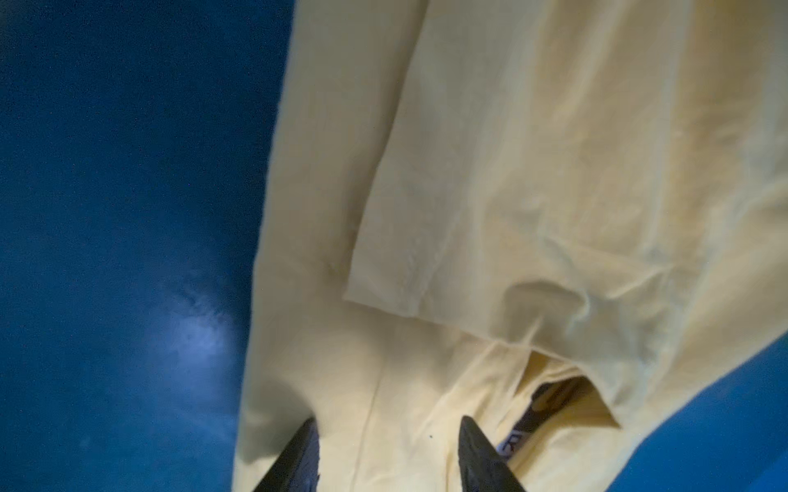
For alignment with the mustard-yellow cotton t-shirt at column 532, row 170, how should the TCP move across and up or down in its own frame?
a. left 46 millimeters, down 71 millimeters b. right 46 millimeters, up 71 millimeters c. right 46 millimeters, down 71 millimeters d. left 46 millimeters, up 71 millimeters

b.

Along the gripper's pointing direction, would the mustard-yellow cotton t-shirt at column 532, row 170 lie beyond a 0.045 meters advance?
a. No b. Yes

a.

